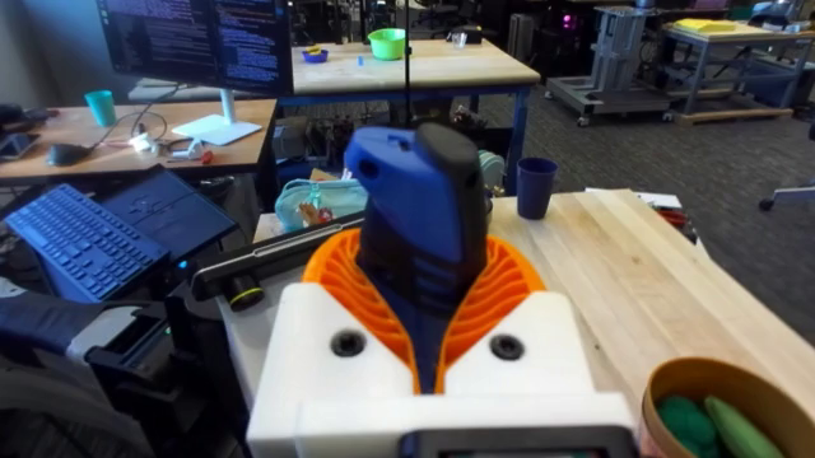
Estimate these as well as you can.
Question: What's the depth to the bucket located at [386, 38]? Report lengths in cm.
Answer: 246.3 cm

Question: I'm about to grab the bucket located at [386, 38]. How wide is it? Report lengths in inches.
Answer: 6.9 in

